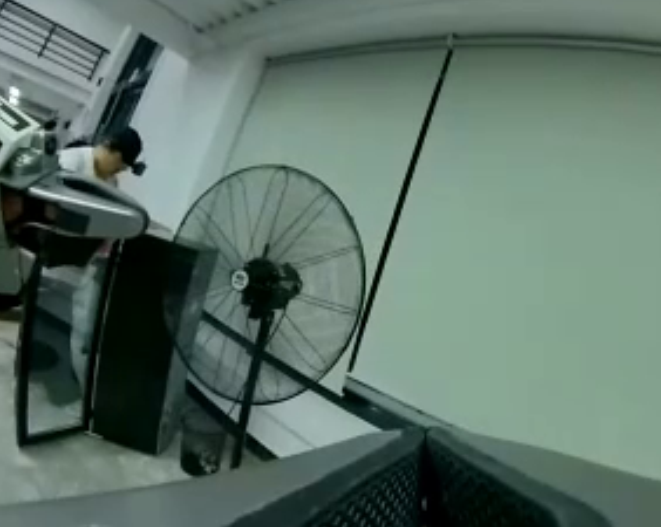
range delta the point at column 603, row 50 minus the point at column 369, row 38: -0.9 m
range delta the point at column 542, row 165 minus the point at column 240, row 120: -1.5 m
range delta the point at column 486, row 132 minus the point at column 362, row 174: -0.4 m
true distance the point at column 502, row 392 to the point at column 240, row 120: 2.7 m
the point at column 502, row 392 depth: 1.3 m
